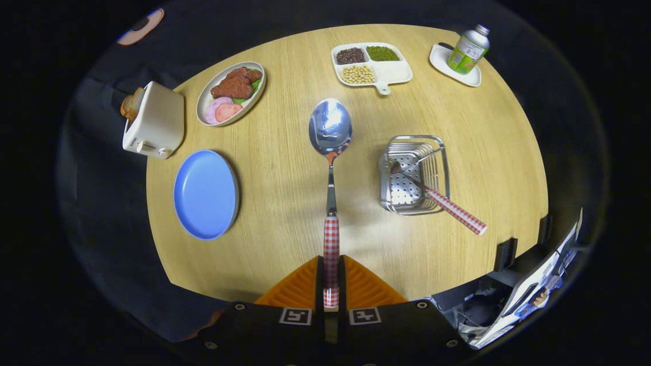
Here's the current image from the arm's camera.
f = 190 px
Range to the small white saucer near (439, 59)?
Approx. 0.296 metres

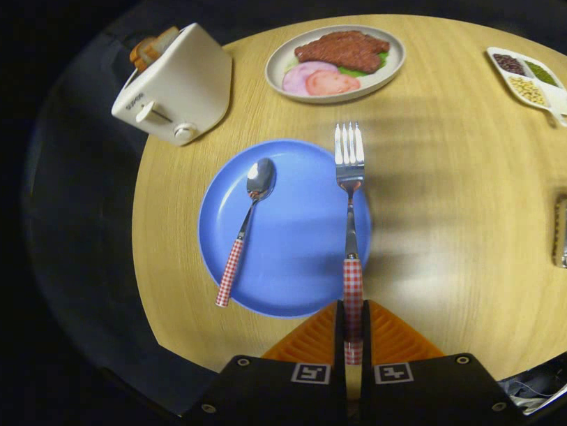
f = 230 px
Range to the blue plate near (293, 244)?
Approx. 0.251 metres

